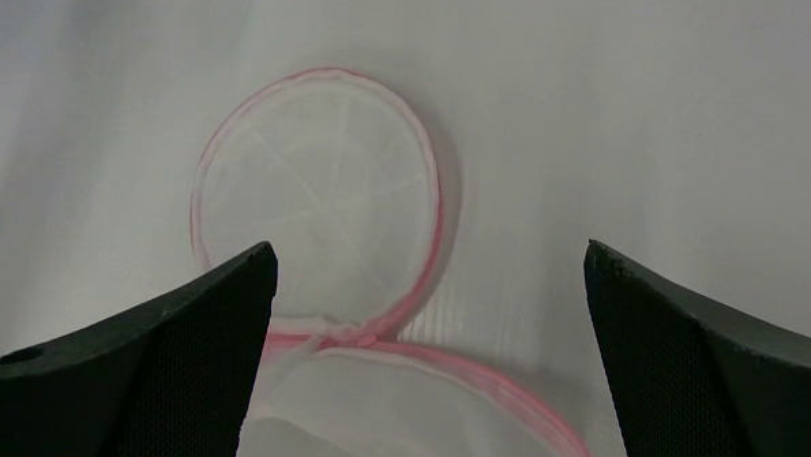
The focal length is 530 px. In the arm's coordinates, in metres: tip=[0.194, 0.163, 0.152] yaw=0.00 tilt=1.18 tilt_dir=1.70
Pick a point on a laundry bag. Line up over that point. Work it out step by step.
Laundry bag: at (364, 419)
Going straight down, the gripper lands at: (507, 295)
Gap right in the picture: about -0.057 m
Gap up in the picture: about -0.056 m
Picture right, in the arm's axes = (cos(yaw), sin(yaw)) = (cos(0.00), sin(0.00)) = (1.000, 0.000)
Picture up, in the arm's axes = (-sin(yaw), cos(yaw)) = (0.000, 1.000)
Move = gap right * picture right + gap up * picture up = -0.057 * (1.000, 0.000) + (-0.056) * (0.000, 1.000) = (-0.057, -0.056) m
Goal = tip + move = (0.194, 0.163) + (-0.057, -0.056) = (0.137, 0.107) m
Length of the move = sqrt((-0.057)^2 + (-0.056)^2) = 0.080 m
Lined up to begin with (within 0.02 m)? 0.080 >= 0.02, so no
